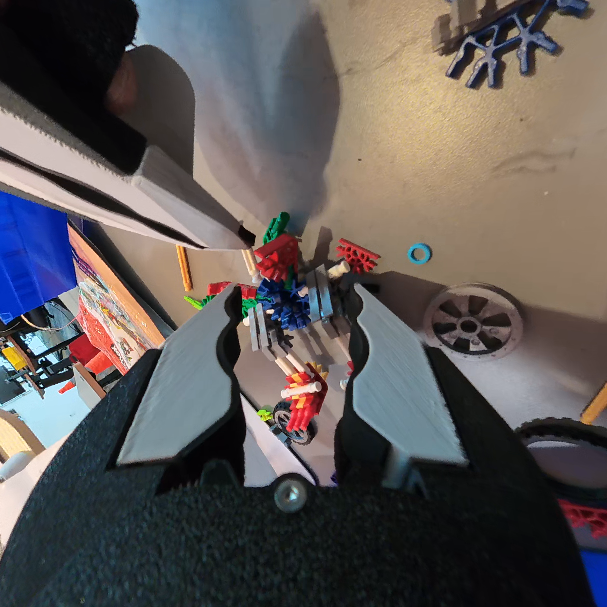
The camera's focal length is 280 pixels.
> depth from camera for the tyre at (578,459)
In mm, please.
133
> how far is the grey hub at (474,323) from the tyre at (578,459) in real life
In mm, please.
82
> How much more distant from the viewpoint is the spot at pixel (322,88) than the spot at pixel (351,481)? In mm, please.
71
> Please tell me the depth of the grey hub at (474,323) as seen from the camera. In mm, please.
130
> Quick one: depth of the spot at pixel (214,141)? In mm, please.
171
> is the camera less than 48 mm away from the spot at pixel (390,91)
No
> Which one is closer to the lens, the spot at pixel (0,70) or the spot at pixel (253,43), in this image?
spot at pixel (0,70)
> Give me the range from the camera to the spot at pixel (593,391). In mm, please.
118
